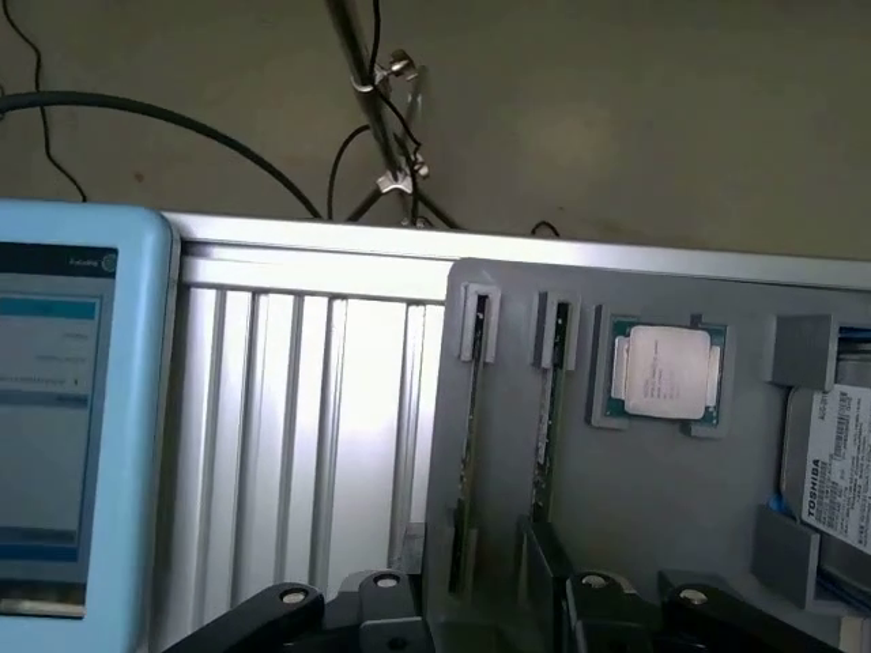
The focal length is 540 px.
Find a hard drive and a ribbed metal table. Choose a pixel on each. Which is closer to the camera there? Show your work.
Hard drive: pixel (833, 468), depth: about 21.8 cm
Ribbed metal table: pixel (301, 422), depth: about 27.2 cm
Compare the depths: 21.8 < 27.2
Answer: hard drive
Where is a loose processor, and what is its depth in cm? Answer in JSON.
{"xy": [666, 370], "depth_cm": 24.6}
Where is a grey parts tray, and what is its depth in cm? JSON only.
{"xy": [653, 544], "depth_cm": 25.9}
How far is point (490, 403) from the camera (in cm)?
25.9
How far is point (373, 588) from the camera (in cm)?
9.4
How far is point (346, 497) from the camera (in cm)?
27.1
